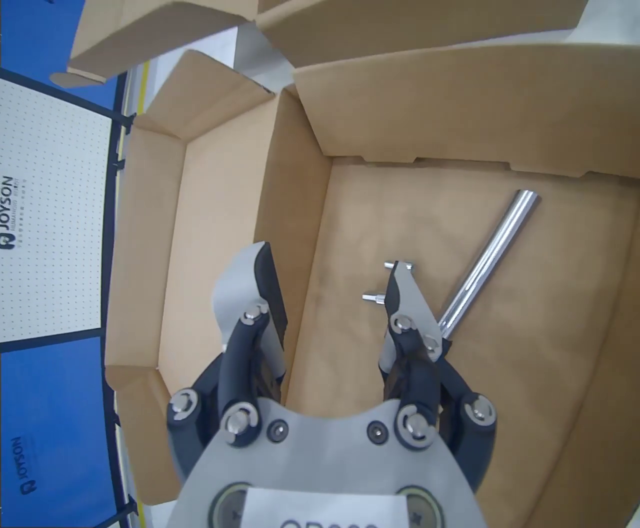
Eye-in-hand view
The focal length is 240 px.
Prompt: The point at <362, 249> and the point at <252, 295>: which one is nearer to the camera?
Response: point at <252, 295>

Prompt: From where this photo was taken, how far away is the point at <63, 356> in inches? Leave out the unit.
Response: 50.0

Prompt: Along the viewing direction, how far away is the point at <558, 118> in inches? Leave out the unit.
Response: 4.2

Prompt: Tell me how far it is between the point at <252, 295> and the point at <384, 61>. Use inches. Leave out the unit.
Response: 5.1

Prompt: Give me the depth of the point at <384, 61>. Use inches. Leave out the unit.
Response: 4.5

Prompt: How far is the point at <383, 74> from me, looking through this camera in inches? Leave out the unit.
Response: 4.7

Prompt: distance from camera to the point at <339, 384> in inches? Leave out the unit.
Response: 8.1

